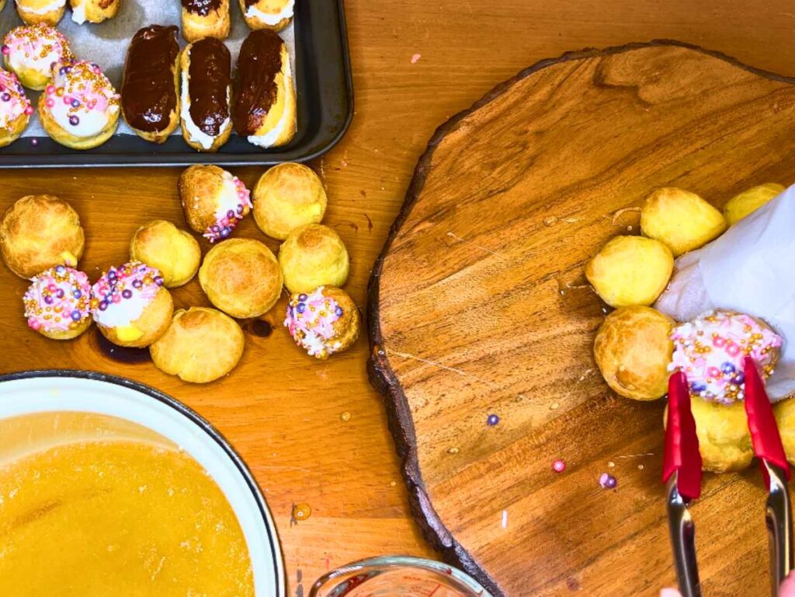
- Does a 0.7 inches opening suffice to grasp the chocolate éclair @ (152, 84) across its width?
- No
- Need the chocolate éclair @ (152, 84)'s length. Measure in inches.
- 2.8 inches
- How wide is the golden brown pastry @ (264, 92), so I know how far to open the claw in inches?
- 1.4 inches
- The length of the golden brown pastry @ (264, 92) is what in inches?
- 2.8 inches
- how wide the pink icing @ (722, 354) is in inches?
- 2.0 inches
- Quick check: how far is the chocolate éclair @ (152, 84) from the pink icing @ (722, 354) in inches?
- 14.7 inches
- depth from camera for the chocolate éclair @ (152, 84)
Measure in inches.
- 30.4 inches
